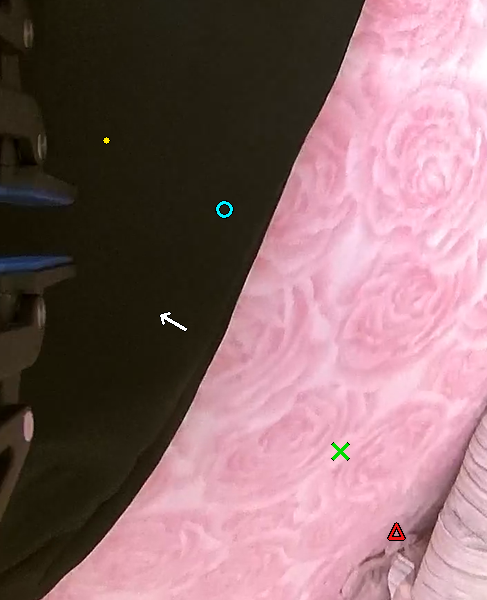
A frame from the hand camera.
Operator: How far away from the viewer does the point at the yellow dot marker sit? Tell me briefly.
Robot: The camera is 20.7 cm from the point at the yellow dot marker.
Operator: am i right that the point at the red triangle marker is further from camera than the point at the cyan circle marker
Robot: yes
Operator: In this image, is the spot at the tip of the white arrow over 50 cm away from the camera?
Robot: no
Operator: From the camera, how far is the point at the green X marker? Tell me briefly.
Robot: About 42.8 cm from the camera.
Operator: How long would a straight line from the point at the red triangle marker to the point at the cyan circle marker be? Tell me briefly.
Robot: About 52.1 cm, straight-line.
